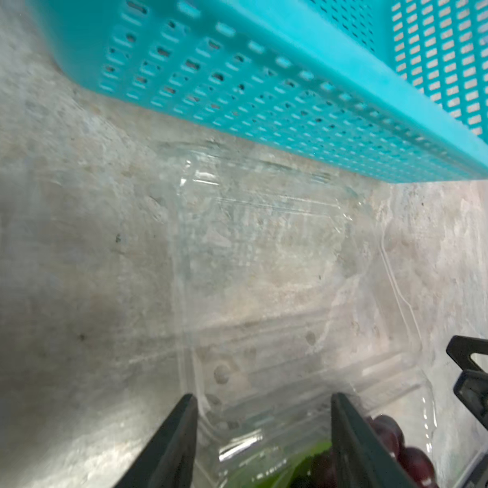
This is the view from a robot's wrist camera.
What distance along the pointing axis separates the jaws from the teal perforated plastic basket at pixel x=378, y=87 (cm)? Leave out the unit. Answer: 3.0
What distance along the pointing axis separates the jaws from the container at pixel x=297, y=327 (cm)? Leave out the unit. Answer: 8.7
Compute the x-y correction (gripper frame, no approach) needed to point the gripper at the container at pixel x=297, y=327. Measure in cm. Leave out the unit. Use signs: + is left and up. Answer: -2.2, -4.6
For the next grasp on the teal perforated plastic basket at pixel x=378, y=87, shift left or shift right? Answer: right
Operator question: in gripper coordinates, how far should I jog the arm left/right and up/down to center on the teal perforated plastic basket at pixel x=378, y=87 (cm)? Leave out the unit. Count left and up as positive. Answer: -3.3, 9.2
